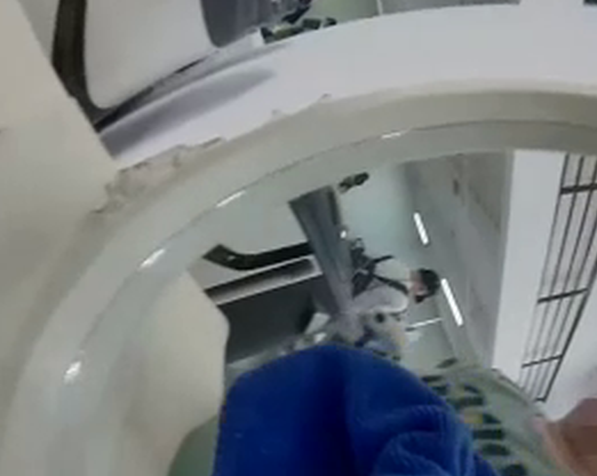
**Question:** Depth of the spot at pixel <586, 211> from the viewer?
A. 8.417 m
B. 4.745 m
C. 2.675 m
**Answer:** C

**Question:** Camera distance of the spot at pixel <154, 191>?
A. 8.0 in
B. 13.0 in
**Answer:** B

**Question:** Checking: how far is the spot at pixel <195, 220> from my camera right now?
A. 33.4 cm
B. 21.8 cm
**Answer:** A

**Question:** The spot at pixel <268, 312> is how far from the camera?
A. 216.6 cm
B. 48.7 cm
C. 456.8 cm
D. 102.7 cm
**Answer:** D

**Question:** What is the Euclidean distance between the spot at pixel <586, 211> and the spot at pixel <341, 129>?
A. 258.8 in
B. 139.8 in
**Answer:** B

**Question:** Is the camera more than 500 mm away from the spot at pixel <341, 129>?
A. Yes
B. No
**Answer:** B

